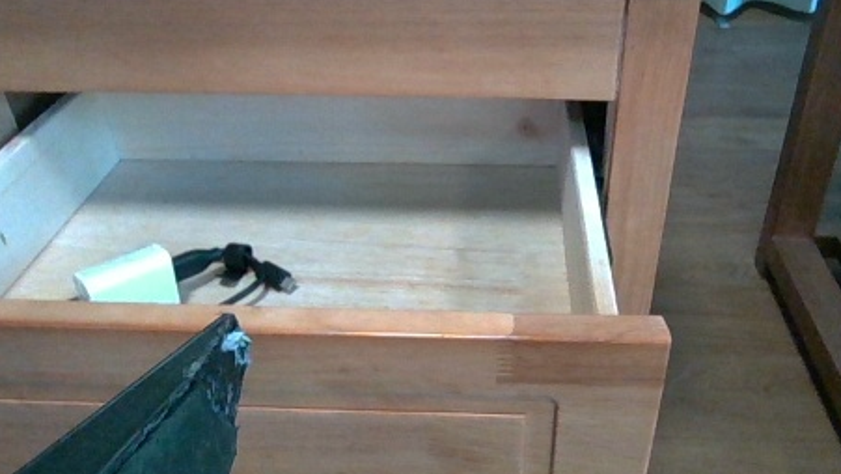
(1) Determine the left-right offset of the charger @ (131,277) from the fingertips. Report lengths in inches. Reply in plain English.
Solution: To line the gripper up with the charger @ (131,277), it needs to move 7.6 inches to the left.
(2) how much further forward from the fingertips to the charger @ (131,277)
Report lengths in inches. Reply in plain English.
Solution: Counting only the direction the gripper points, the charger @ (131,277) is ahead of the jaw tips by 9.3 inches.
